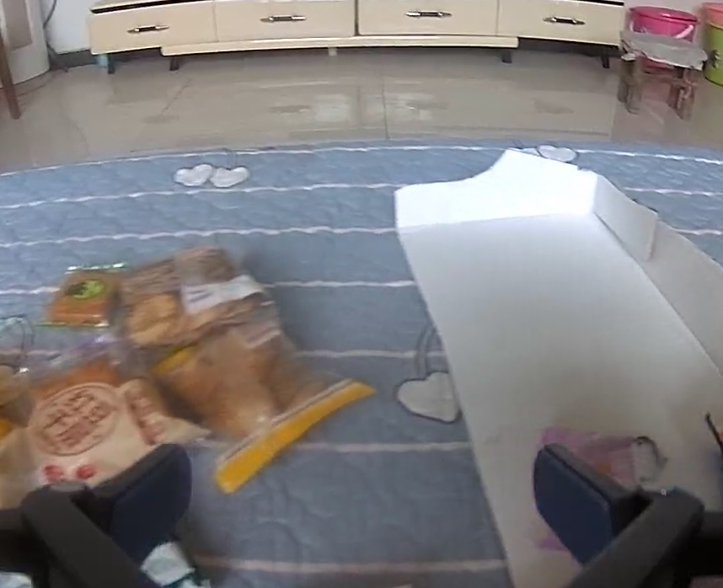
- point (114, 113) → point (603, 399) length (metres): 2.1
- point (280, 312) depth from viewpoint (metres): 0.4
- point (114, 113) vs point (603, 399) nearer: point (603, 399)
